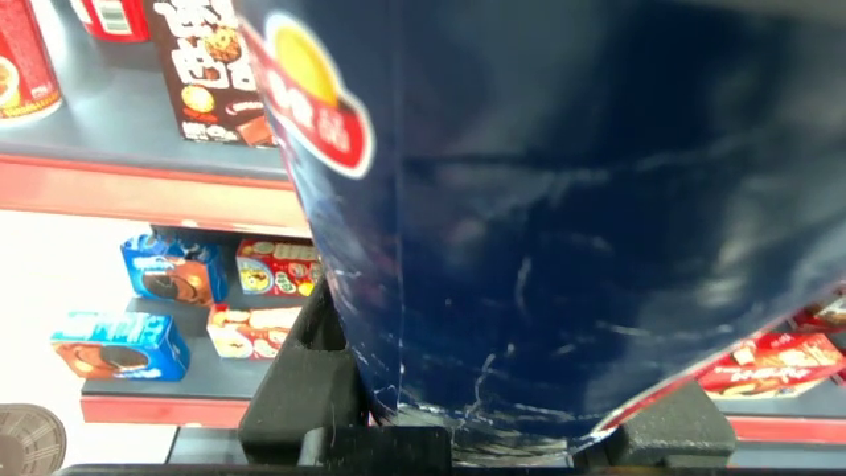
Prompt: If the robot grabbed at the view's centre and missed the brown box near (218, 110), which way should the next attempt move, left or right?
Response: Left.

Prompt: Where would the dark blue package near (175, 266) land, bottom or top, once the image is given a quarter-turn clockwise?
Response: Top.

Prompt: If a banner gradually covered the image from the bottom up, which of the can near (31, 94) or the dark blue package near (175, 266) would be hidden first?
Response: The dark blue package.

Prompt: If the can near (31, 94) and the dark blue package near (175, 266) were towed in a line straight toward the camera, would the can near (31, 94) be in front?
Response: Yes.

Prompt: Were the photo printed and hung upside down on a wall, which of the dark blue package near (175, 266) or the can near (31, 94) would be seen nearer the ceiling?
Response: The dark blue package.

